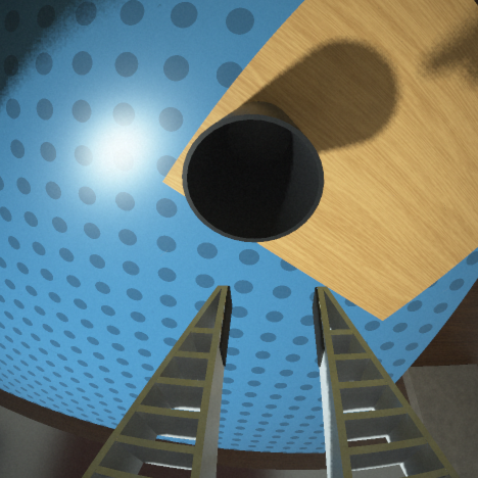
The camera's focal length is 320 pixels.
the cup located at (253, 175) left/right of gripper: left
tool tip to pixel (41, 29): 0.300m
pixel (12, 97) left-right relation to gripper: left
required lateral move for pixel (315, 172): right
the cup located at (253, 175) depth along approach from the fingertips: 0.156m
